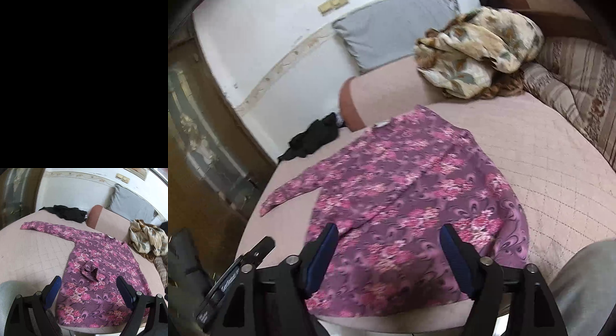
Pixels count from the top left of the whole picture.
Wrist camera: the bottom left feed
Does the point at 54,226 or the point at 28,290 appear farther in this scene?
the point at 54,226

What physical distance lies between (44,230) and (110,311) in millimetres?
474

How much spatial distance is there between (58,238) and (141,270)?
21.55 inches

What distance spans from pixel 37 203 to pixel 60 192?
13.41 inches

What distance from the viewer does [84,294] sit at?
0.680ft

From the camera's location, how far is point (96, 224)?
0.666 m

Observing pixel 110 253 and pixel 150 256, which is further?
pixel 150 256

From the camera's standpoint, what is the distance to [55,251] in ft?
1.026

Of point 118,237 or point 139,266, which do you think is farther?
point 118,237

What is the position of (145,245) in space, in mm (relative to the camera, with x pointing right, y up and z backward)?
(533, 61, -536)

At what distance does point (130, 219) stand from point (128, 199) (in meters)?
0.228

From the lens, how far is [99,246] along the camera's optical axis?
44.5 centimetres

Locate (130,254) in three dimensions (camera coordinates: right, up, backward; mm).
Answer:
(310, -15, -466)

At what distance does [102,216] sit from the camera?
653mm

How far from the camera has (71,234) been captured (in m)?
0.431

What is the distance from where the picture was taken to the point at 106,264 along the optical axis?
0.351 meters

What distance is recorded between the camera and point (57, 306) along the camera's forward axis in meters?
0.159
